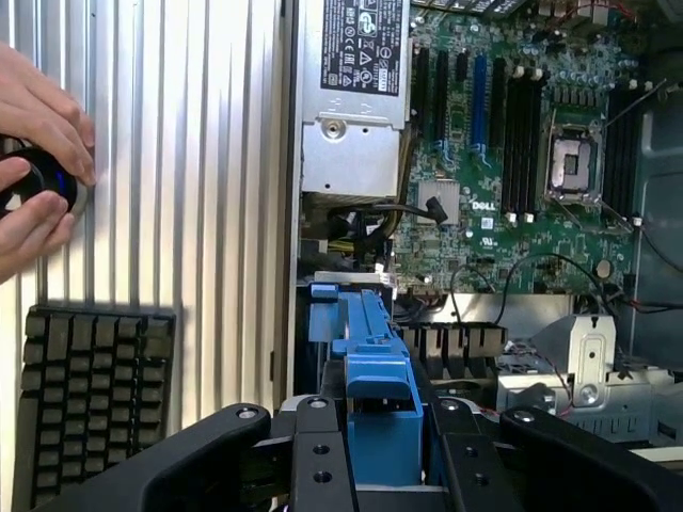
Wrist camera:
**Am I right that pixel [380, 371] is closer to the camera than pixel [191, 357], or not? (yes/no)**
yes

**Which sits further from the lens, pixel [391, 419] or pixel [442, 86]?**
pixel [442, 86]

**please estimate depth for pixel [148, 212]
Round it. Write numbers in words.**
forty-one centimetres

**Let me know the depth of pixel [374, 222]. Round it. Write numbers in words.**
thirty-nine centimetres

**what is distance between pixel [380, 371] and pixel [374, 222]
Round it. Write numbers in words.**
twenty-eight centimetres

